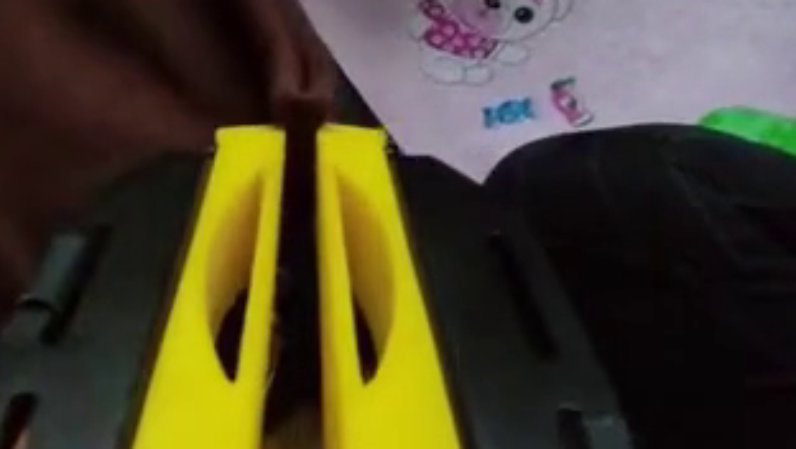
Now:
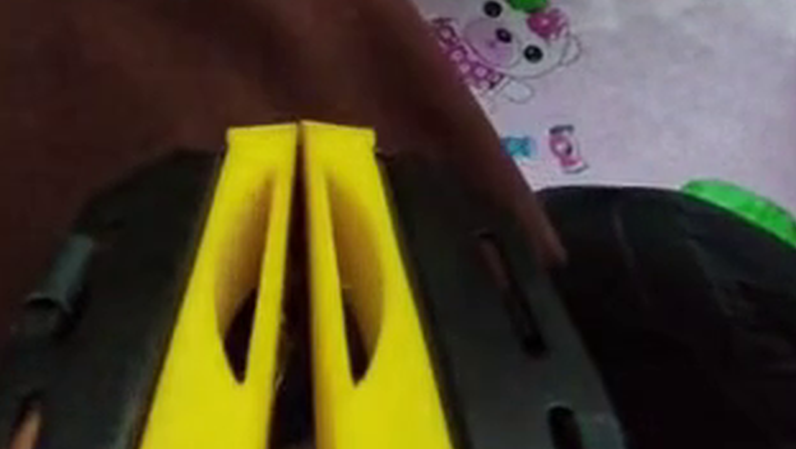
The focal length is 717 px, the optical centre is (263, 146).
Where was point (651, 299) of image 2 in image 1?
[635, 234]
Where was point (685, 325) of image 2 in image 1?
[675, 257]
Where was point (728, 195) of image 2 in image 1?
[748, 121]
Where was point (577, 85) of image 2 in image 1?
[574, 37]
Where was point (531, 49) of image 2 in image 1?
[521, 11]
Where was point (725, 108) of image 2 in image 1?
[734, 34]
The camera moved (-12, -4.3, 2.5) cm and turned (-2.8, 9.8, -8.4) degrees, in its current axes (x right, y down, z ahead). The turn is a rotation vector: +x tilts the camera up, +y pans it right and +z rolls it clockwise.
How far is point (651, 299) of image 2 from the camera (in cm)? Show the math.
Match in image 1: (635, 234)
Lens distortion: too large to triangulate
Depth by eye: about 48.4 cm
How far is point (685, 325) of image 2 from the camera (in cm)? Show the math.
Match in image 1: (675, 257)
Lens distortion: too large to triangulate
Depth by eye: about 47.3 cm
